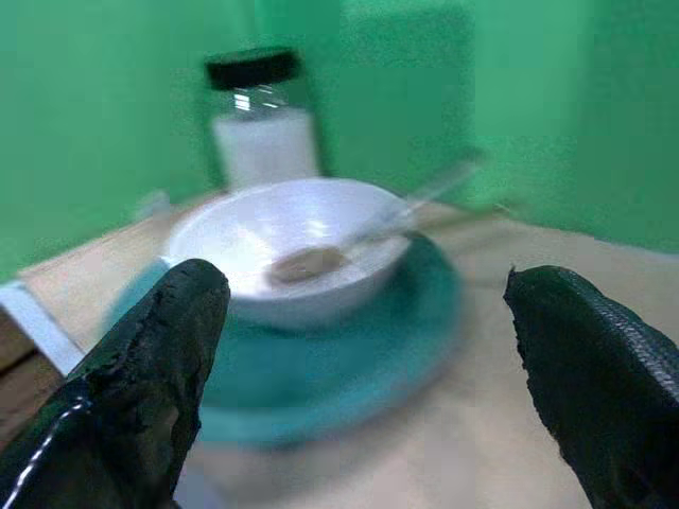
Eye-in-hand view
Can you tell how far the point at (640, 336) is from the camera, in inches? Around 2.6 inches.
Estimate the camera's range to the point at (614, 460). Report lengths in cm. Around 6.8 centimeters.
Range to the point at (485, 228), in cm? Around 36.2 centimeters.
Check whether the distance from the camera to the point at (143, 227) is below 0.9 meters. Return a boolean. True
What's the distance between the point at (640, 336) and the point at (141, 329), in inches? Around 3.0 inches.
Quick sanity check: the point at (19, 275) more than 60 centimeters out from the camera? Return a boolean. False
